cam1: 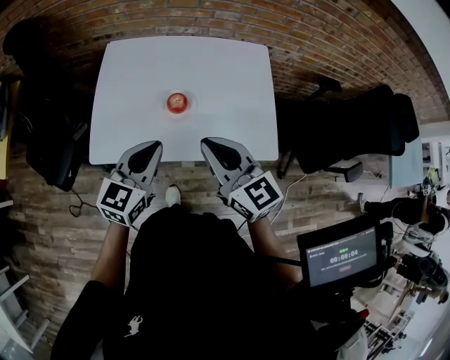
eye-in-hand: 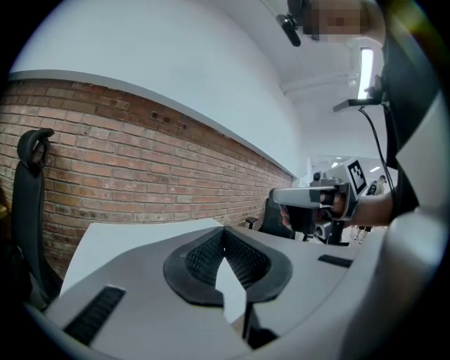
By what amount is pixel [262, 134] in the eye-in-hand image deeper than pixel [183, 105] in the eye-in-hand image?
About 55.7 cm further away.
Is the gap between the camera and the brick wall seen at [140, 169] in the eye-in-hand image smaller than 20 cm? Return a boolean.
false
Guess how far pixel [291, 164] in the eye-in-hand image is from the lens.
About 191.8 cm.
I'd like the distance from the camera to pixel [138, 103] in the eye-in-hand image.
Estimated at 40.7 cm.
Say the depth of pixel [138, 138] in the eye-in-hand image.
45.0 cm from the camera.
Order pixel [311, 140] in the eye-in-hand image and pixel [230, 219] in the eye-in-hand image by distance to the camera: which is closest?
The closer one is pixel [230, 219] in the eye-in-hand image.
